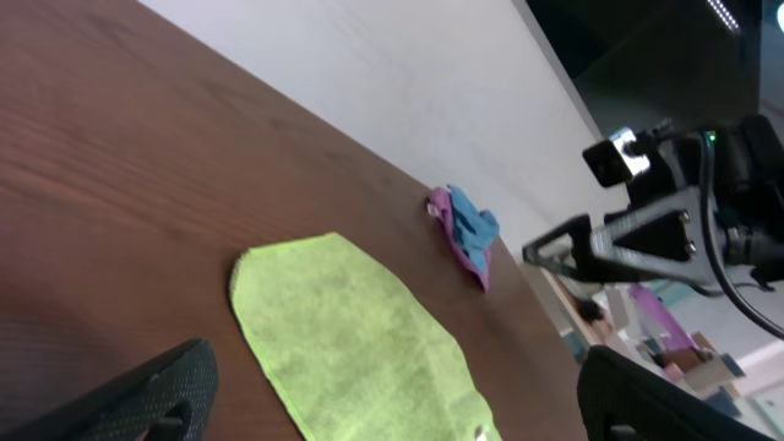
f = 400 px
Question: Find the left/right offset of the green cloth at (360, 359) relative to the tips of the gripper.
[1] 0.031 m to the left
[2] 0.031 m to the right
Answer: [1] 0.031 m to the left

Question: find the forward offset of the green cloth at (360, 359) from the fingertips along the tool axis
[1] 0.199 m
[2] 0.299 m
[3] 0.448 m
[4] 0.133 m
Answer: [1] 0.199 m

